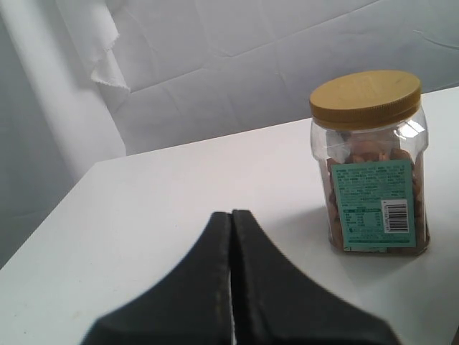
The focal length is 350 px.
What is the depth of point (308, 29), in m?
0.719
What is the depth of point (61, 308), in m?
0.400
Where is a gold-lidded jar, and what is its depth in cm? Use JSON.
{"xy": [370, 136], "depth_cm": 27.0}
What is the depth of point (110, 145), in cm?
84.8
